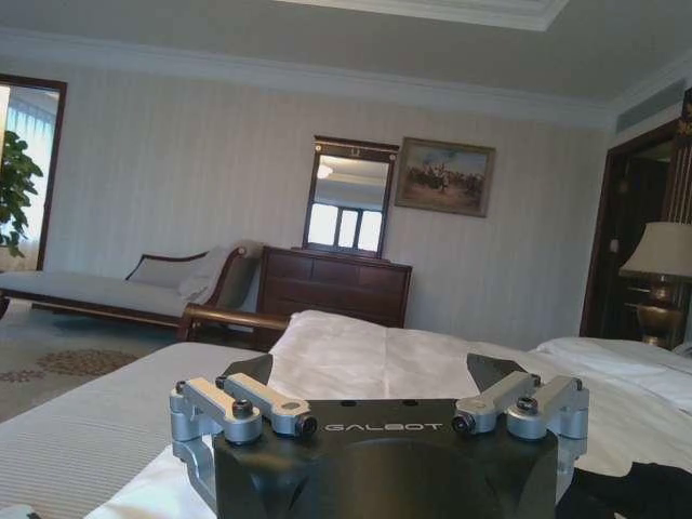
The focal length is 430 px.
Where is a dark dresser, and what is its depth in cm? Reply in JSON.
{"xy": [366, 289], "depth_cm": 324.5}
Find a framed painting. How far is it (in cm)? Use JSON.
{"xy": [443, 177], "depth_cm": 365.9}
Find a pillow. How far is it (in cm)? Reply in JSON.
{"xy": [205, 275], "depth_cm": 324.0}
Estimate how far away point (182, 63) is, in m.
3.714
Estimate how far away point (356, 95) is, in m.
3.673
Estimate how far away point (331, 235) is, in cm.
368.6
